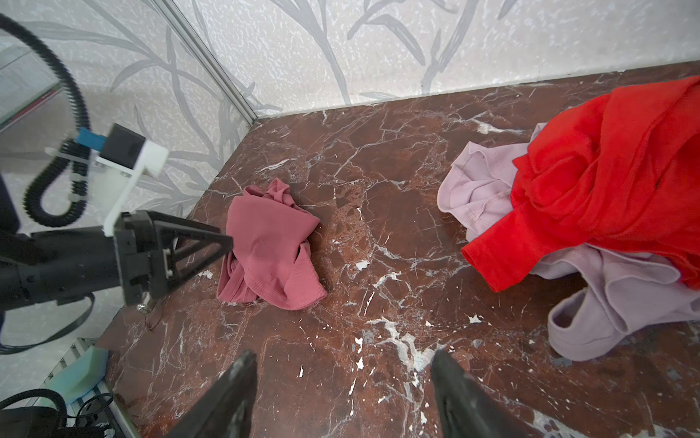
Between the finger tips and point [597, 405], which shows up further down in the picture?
point [597, 405]
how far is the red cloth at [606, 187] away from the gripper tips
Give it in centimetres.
26.0 centimetres
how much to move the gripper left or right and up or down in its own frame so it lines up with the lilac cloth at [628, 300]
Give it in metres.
right: 0.238 metres / down: 0.058 metres
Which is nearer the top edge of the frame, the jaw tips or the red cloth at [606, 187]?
the red cloth at [606, 187]
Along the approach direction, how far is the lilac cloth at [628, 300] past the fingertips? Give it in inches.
3.5 inches
